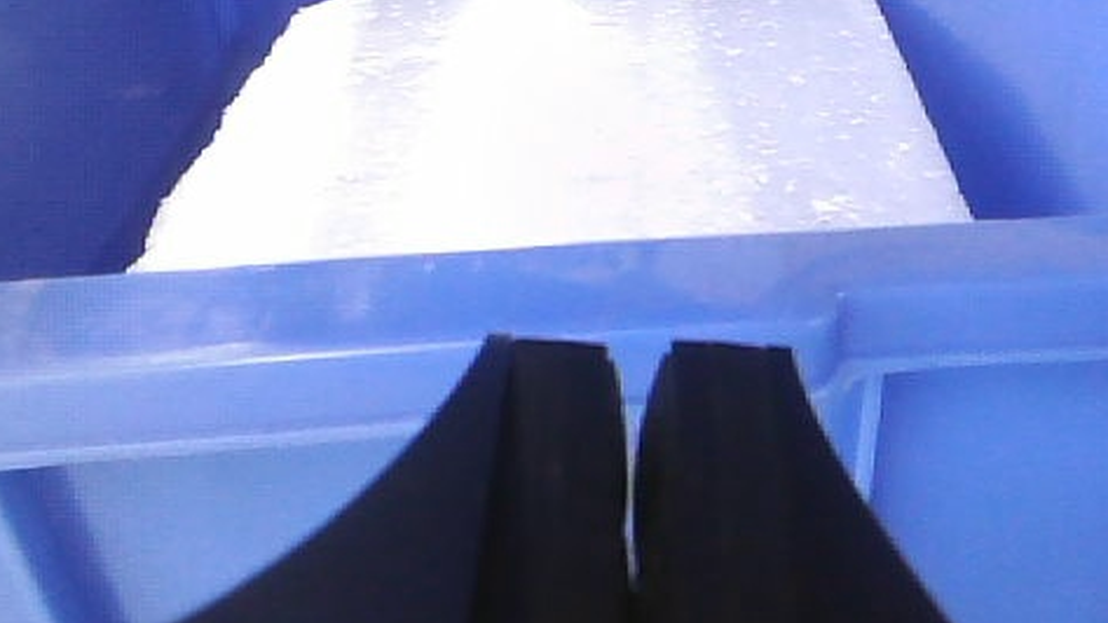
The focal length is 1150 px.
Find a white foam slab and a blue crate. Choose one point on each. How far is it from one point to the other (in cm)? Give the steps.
White foam slab: at (411, 122), depth ~ 40.3 cm
Blue crate: at (1092, 394), depth ~ 19.0 cm
Gap across the image ~ 15.5 cm
Depth gap = 40.3 - 19.0 = 21.3 cm
Straight-line distance = sqrt(gap across the image**2 + depth gap**2) = sqrt(15.5**2 + 21.3**2) = 26.3 cm
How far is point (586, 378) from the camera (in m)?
0.109
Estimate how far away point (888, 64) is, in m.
0.428
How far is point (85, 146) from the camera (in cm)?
42.1
